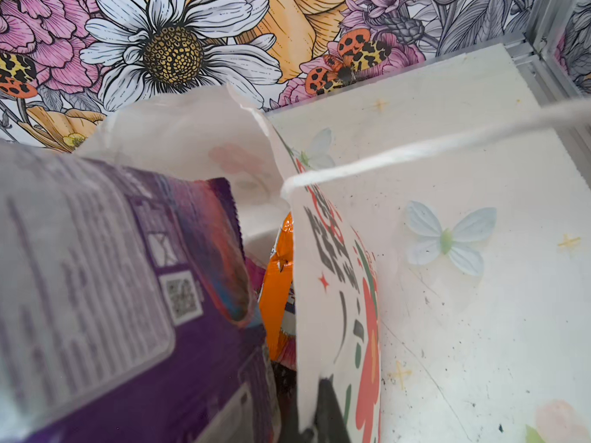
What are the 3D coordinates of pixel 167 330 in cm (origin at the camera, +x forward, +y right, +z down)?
(7.3, -3.1, 2.5)

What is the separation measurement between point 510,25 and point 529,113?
0.614 feet

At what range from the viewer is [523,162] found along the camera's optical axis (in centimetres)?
35.3

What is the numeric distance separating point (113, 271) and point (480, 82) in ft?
1.711

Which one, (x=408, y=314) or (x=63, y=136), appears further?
(x=63, y=136)

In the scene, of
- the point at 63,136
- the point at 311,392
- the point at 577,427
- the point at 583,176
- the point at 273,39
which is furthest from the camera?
the point at 63,136

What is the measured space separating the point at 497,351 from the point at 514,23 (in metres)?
0.484

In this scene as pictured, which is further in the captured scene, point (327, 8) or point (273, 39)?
point (273, 39)

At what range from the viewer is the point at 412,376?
0.294 metres

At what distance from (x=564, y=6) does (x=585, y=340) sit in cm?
44.1

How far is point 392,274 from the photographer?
34.7cm

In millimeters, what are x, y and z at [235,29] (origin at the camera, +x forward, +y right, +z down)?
(448, -87, -267)

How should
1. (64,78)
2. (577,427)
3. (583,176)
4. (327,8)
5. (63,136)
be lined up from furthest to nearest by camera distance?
(63,136) > (64,78) > (327,8) > (583,176) > (577,427)

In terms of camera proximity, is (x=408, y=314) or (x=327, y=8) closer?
(x=408, y=314)

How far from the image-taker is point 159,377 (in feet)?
0.221

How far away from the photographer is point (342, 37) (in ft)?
1.526

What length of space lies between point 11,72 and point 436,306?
693mm

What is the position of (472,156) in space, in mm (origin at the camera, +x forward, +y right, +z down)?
(379, 239, -81)

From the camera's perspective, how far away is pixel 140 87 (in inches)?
20.43

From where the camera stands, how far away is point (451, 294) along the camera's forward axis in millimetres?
315

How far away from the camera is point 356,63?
19.82 inches

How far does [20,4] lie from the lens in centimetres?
41.4

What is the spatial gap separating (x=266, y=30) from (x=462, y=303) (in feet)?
1.460
